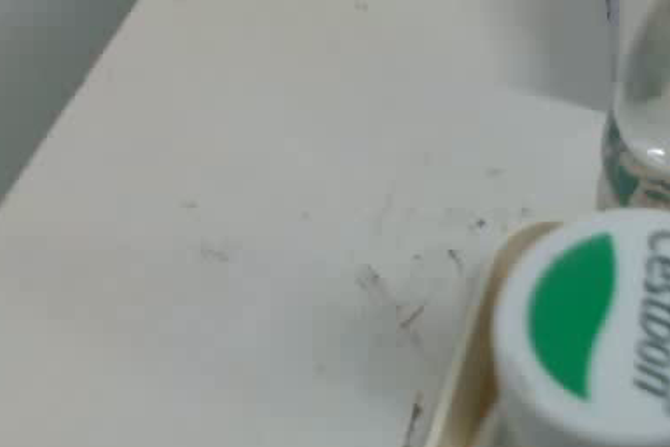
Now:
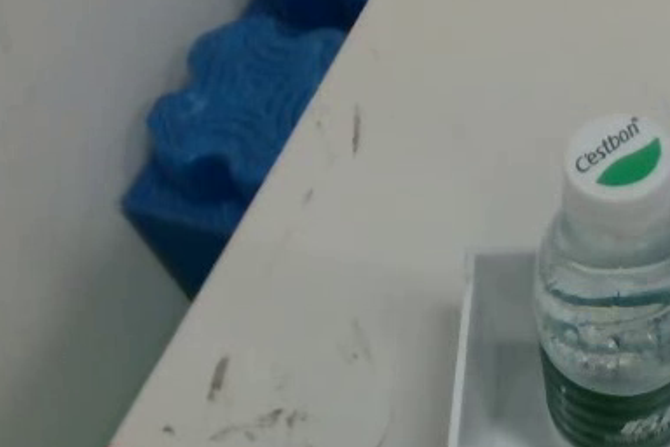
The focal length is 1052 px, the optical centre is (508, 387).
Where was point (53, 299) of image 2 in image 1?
out of view
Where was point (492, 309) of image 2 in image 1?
out of view
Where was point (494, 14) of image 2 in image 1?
out of view
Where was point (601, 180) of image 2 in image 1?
out of view
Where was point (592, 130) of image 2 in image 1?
out of view
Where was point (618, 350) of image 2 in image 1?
out of view
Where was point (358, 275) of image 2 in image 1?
out of view
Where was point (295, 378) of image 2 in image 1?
out of view
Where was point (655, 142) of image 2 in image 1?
out of view
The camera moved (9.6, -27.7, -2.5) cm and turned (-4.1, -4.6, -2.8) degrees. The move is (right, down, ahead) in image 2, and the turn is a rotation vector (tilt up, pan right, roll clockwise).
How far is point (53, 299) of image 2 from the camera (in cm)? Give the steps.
Match in image 1: out of view, so can't triangulate
Depth by eye ≈ 63.2 cm
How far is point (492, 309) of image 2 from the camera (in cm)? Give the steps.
Match in image 1: out of view, so can't triangulate
Depth by eye ≈ 44.7 cm
